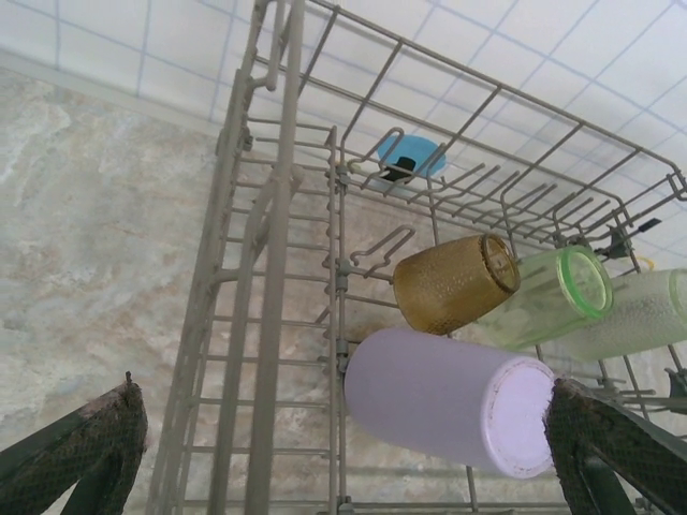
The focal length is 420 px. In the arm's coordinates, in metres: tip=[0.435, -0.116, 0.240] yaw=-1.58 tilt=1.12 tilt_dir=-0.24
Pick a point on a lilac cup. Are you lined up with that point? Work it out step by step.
Lilac cup: pixel (440, 398)
Going straight down, the gripper lands at: (193, 491)
Error right in the image: about 0.104 m
Error up in the image: about 0.038 m
Image right, in the arm's axes = (cos(yaw), sin(yaw)) = (cos(-1.58), sin(-1.58)) = (-0.009, -1.000)
Image up, in the arm's axes = (-sin(yaw), cos(yaw)) = (1.000, -0.009)
Move = error right * image right + error up * image up = 0.104 * (-0.009, -1.000) + 0.038 * (1.000, -0.009) = (0.037, -0.104) m
New position = tip + move = (0.435, -0.116) + (0.037, -0.104) = (0.472, -0.220) m
Length of the move = sqrt(0.037^2 + (-0.104)^2) = 0.110 m
Lined up (within 0.02 m)? 0.110 >= 0.02, so no
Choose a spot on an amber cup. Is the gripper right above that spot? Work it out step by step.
Amber cup: pixel (451, 281)
Going straight down, the gripper lands at: (193, 491)
Error right in the image: about 0.144 m
Error up in the image: about 0.132 m
Image right, in the arm's axes = (cos(yaw), sin(yaw)) = (cos(-1.58), sin(-1.58)) = (-0.009, -1.000)
Image up, in the arm's axes = (-sin(yaw), cos(yaw)) = (1.000, -0.009)
Move = error right * image right + error up * image up = 0.144 * (-0.009, -1.000) + 0.132 * (1.000, -0.009) = (0.131, -0.145) m
New position = tip + move = (0.435, -0.116) + (0.131, -0.145) = (0.566, -0.261) m
Length of the move = sqrt(0.131^2 + (-0.145)^2) = 0.195 m
Lined up (within 0.02 m)? 0.195 >= 0.02, so no
